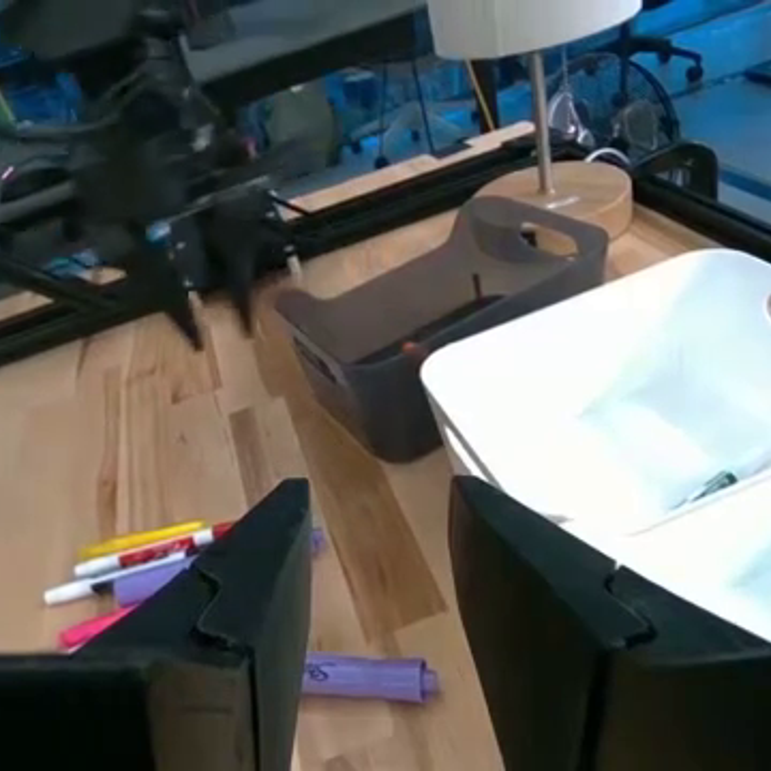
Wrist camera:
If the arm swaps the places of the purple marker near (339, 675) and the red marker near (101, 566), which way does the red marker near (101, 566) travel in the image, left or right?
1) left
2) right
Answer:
2) right
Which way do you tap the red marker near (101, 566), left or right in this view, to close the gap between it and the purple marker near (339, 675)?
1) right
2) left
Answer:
1) right
